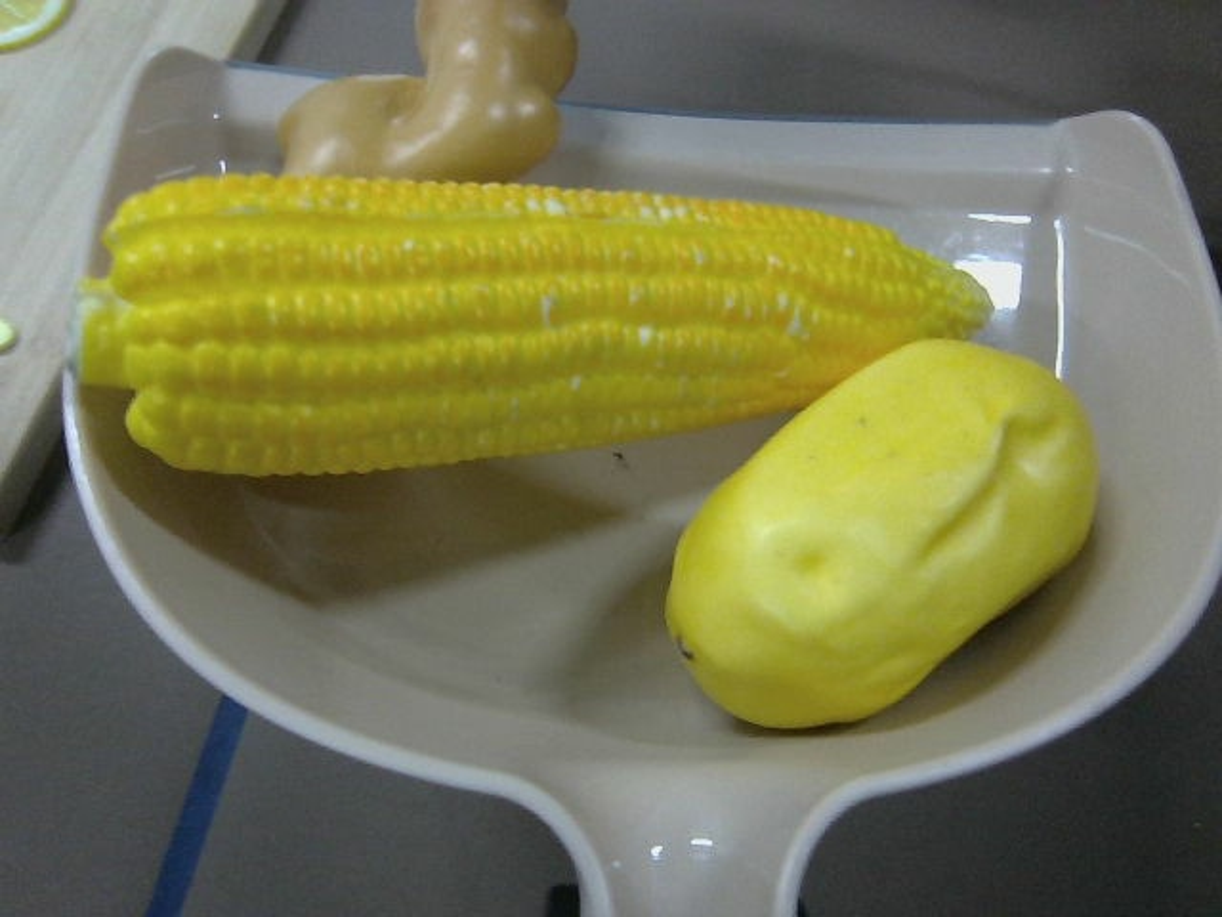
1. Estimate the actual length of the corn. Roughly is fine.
18cm
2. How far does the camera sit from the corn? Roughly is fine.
15cm
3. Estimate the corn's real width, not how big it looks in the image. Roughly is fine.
5cm
